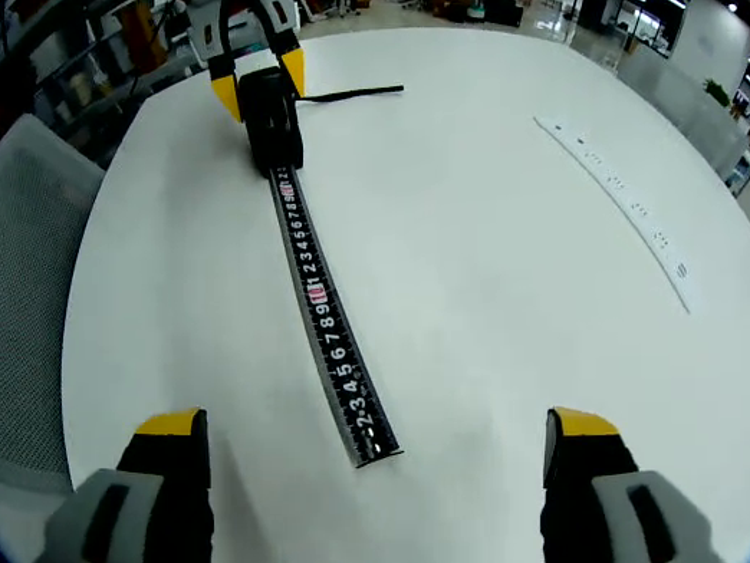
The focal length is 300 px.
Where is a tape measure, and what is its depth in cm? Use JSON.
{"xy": [364, 425], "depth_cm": 14.0}
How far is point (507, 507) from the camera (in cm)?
12.1
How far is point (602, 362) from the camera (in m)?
0.163
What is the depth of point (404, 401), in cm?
15.7
